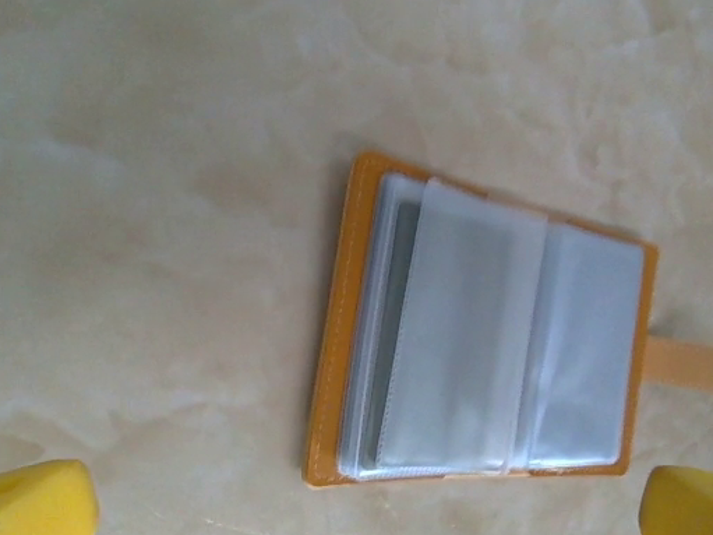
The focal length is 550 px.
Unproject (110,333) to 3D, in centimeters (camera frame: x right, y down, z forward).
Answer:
(-6.4, 1.7, 14.3)

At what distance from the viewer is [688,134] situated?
26.9cm

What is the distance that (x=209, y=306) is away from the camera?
156mm

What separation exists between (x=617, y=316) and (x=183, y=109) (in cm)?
18.8

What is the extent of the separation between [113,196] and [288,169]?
1.96 inches

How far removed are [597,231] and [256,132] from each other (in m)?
0.154

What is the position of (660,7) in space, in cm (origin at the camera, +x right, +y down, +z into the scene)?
(14.2, -12.1, 25.6)

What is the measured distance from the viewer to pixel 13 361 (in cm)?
13.3

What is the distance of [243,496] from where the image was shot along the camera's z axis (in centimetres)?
16.1

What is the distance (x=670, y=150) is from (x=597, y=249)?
7.9 centimetres

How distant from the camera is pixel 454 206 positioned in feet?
0.611

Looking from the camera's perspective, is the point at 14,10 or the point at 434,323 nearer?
the point at 14,10

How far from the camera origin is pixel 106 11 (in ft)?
0.469

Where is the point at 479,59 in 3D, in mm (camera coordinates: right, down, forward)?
(45, -76, 203)

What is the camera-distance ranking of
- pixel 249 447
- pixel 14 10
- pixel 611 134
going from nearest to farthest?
pixel 14 10, pixel 249 447, pixel 611 134

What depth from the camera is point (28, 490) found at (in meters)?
0.077

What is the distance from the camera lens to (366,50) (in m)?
0.180

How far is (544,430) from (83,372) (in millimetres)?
164

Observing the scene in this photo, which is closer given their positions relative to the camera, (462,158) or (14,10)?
(14,10)

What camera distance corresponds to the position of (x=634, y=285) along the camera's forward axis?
23.8 centimetres

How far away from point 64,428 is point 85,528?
56mm

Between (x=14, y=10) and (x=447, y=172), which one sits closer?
(x=14, y=10)

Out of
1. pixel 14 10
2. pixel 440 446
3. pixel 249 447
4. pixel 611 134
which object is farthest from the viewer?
pixel 611 134
